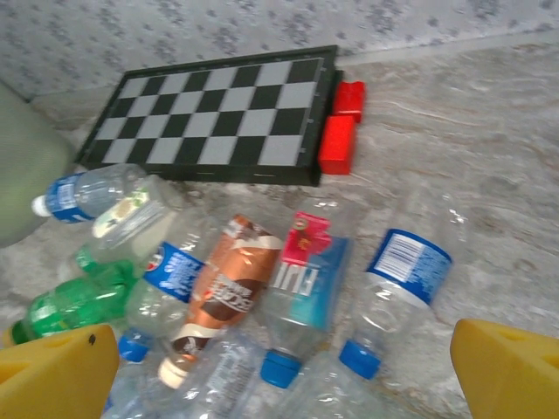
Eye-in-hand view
- The blue-label bottle @ (397,279) is it farther from camera than the brown-label bottle @ (227,292)?
- No
- need distance the blue-label bottle @ (397,279) to pixel (117,162)
No need to be exact.
- ~38 centimeters
- Which is farther out, pixel (117,162) or pixel (345,149)?
- Pixel (117,162)
- Work out how far pixel (538,378) is from the camera's viewpoint. No need to be exact.
- ~6 centimeters
- depth from camera for pixel (423,280)
No need to be exact.
- ~25 centimeters
- For the log: distance between pixel (480,289) and the brown-label bottle @ (227,292)? No need to be exact.
- ~21 centimeters
- pixel (36,355) or pixel (182,48) nearer to camera
- Pixel (36,355)
